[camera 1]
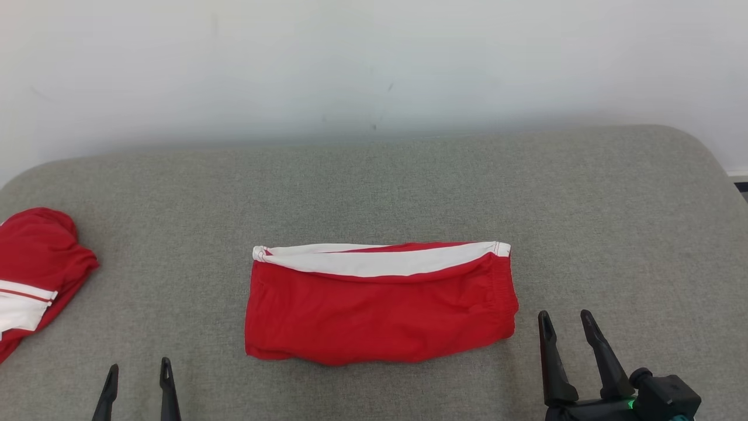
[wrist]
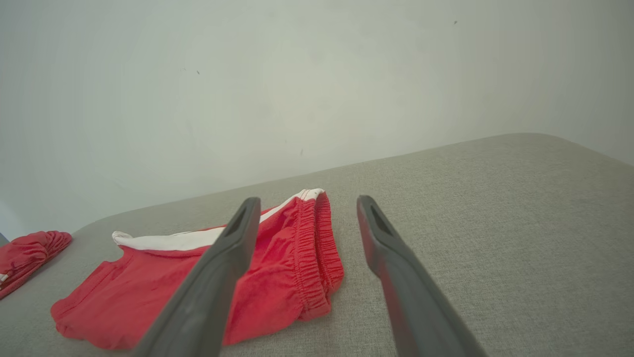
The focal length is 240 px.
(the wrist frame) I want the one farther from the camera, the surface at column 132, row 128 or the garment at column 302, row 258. surface at column 132, row 128
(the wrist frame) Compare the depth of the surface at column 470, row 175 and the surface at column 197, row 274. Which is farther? surface at column 470, row 175
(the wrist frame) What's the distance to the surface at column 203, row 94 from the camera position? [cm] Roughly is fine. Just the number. 60
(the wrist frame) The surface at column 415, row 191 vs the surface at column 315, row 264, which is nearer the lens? surface at column 315, row 264
